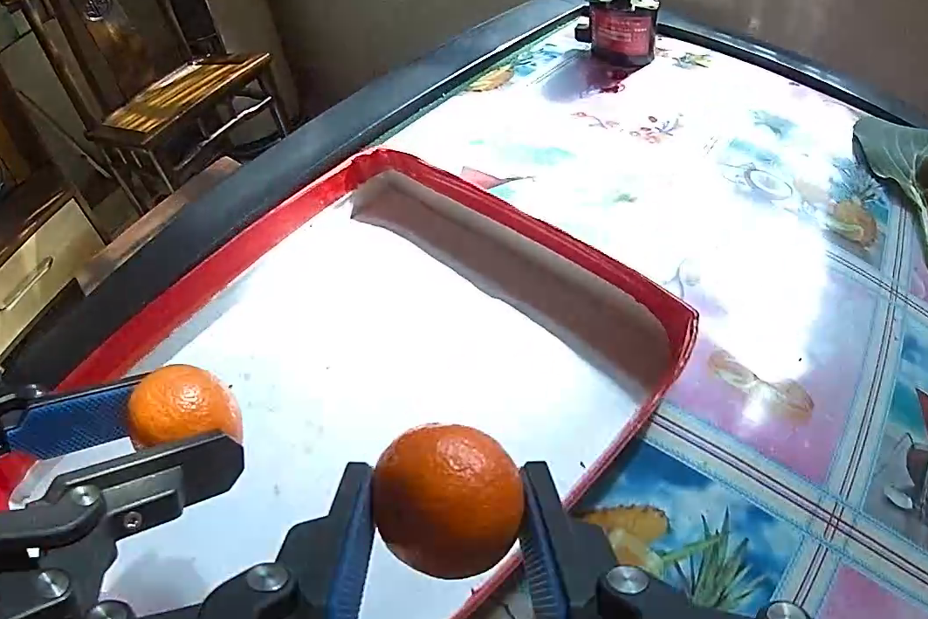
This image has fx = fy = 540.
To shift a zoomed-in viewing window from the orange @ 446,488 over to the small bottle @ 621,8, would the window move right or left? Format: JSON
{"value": "right"}
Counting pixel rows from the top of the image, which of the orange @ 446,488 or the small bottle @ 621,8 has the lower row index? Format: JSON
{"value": "the small bottle"}
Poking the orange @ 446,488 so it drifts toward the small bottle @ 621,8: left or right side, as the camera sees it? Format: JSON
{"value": "left"}
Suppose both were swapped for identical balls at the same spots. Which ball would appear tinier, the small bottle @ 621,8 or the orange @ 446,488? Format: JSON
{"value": "the small bottle"}
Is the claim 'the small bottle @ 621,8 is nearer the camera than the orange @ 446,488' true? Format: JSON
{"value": "no"}
